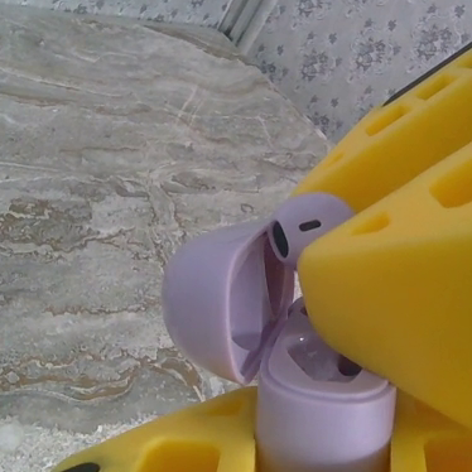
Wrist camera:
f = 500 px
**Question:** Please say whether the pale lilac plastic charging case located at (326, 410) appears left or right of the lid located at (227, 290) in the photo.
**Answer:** right

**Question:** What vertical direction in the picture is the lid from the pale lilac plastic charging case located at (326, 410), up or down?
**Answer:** up

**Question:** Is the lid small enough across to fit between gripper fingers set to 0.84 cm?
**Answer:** no

